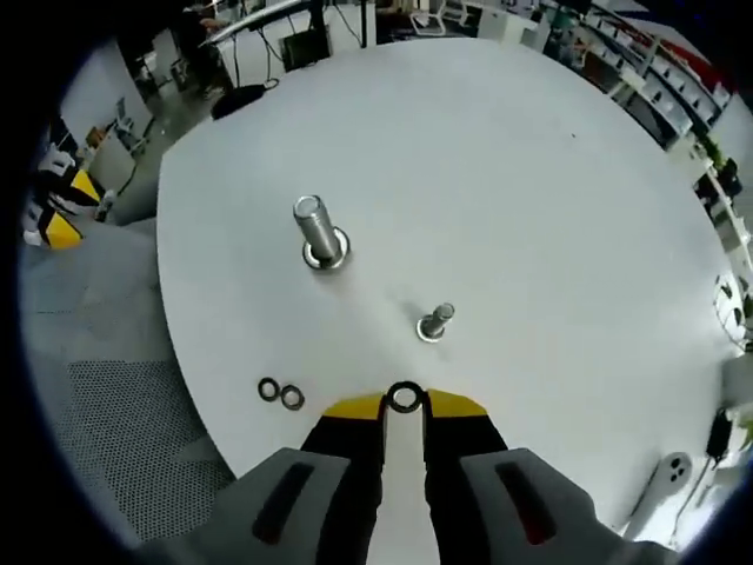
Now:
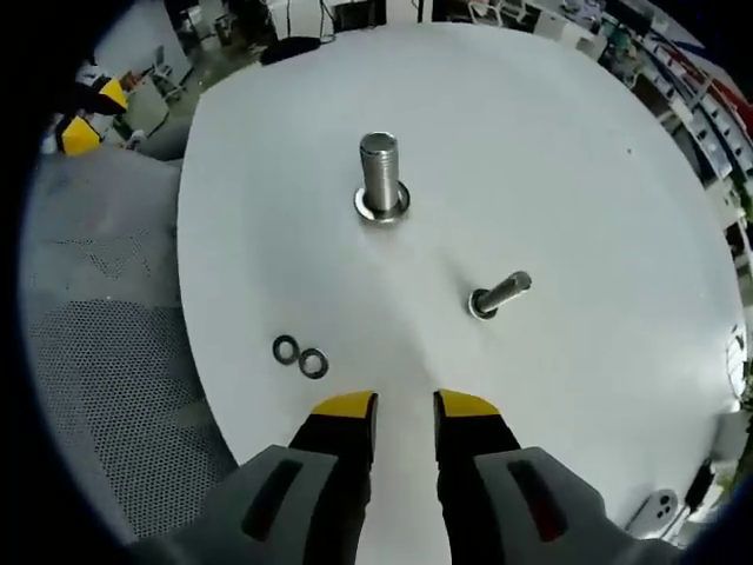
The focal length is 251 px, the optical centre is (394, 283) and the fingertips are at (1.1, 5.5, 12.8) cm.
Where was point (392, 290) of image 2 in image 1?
[347, 326]
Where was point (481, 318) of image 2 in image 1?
[431, 340]
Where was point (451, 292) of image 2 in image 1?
[401, 321]
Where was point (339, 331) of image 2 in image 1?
[309, 367]
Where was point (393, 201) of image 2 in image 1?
[335, 250]
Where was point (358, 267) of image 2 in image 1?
[316, 311]
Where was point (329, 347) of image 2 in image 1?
[303, 381]
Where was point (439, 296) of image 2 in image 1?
[391, 325]
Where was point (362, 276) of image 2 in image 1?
[321, 317]
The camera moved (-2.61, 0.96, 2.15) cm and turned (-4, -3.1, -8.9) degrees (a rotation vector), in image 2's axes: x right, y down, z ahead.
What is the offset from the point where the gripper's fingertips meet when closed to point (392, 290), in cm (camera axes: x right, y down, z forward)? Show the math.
Same point in image 1: (347, 326)
Lens distortion: small
Without the rotation = (347, 326) rotated by (4, 3.1, 8.9) degrees = (357, 301)
Shift in x = 357 - 392 = -35 px
Pixels from centre = 357 - 394 = -37 px
Depth = (focal length · move right - pixels from centre · move ahead) / shift = (251 · (-2.61) - (-37) · 2.15) / (-35) = (-655.11 - (-79.55)) / (-35) = -575.56 / (-35) = 16.4 cm
Right of the camera = (x - centre x) · depth / focal length = (392 - 394) · 16.4 / 251 = -0.1 cm
Down from the camera = (y - centre y) · depth / focal length = (290 - 283) · 16.4 / 251 = 0.5 cm
From the fingertips = (right, down, depth) - fingertips = (-0.1, 0.5, 16.4) - (1.1, 5.5, 12.8) = (-1.2, -5.0, 3.6) cm
Would the fingertips close on that exact spot? no
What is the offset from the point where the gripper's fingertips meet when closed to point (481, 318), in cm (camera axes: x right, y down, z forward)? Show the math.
Same point in image 1: (431, 340)
Lens distortion: too large to triangulate
Estimated depth ≈ 14.4 cm
Right of the camera ≈ 5.3 cm
Down from the camera ≈ 2.1 cm
From the fingertips = (right, down, depth) - fingertips = (5.3, 2.1, 14.4) - (1.1, 5.5, 12.8) = (4.2, -3.4, 1.6) cm
Would the fingertips close on that exact spot? no
